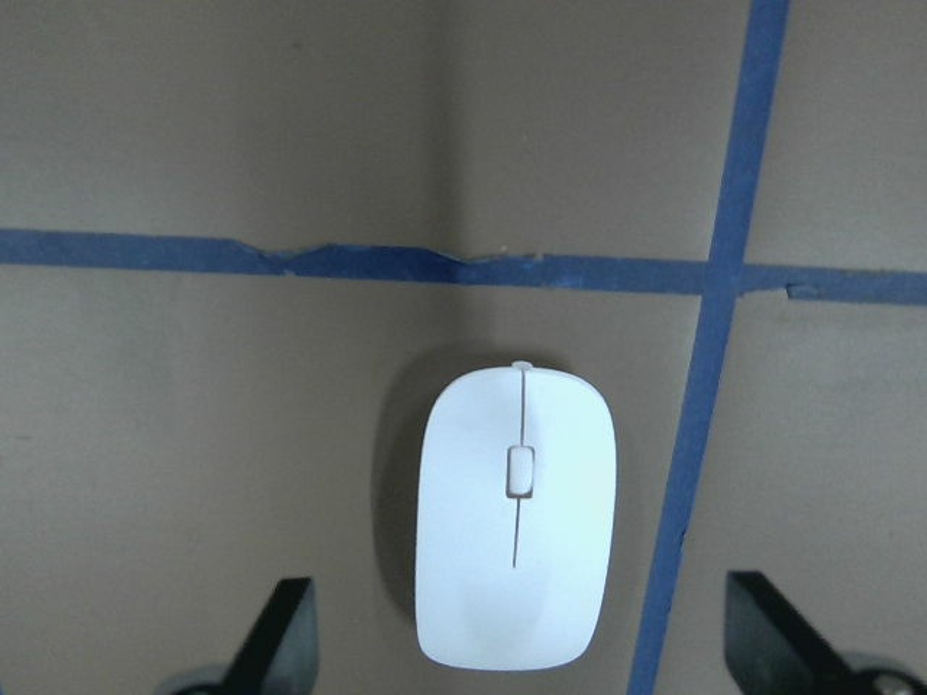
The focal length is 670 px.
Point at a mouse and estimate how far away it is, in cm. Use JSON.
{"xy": [519, 449], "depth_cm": 18.3}
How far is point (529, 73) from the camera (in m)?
0.17
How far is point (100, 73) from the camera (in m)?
0.17
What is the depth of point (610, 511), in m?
0.19
